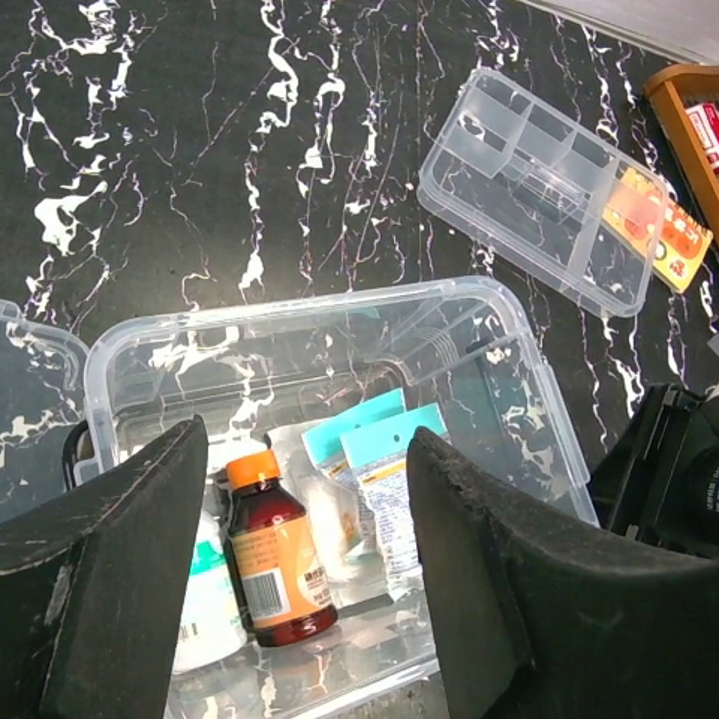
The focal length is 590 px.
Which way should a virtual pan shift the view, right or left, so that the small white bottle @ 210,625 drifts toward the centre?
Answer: left
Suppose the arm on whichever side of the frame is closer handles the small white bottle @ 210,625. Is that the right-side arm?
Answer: no
